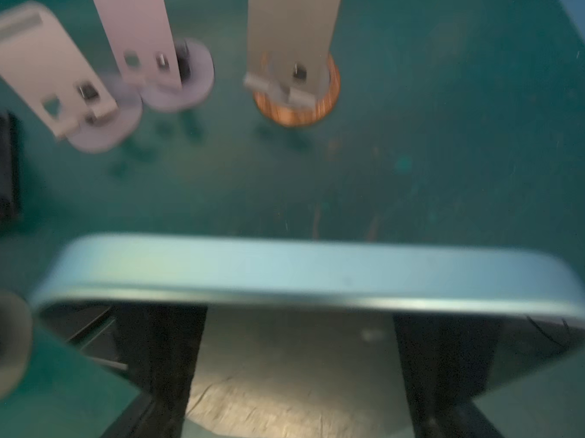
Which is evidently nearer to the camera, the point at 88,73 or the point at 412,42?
the point at 88,73

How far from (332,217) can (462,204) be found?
0.395 feet

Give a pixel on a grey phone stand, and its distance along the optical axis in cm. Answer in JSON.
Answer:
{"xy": [294, 98], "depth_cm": 25.5}

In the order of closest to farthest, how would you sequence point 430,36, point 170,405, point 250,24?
1. point 170,405
2. point 250,24
3. point 430,36

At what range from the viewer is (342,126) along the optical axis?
0.291 meters

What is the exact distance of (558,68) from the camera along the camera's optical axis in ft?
1.002

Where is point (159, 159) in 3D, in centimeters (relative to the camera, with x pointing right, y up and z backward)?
(-13.2, 5.6, -28.4)

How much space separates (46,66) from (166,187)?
0.123m

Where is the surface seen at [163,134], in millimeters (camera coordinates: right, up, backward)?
(-131, 81, -291)

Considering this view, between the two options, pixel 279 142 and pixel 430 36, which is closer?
pixel 279 142

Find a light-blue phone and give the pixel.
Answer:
[316,276]

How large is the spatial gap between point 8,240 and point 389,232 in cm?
34.9

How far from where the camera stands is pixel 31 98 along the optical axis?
0.750ft

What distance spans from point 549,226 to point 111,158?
0.416 metres

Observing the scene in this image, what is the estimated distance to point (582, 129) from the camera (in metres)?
0.287

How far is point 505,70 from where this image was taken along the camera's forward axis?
305 mm

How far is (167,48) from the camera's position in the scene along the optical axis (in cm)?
24.5

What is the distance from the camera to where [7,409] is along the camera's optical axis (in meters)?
0.233

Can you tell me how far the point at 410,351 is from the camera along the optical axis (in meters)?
0.066
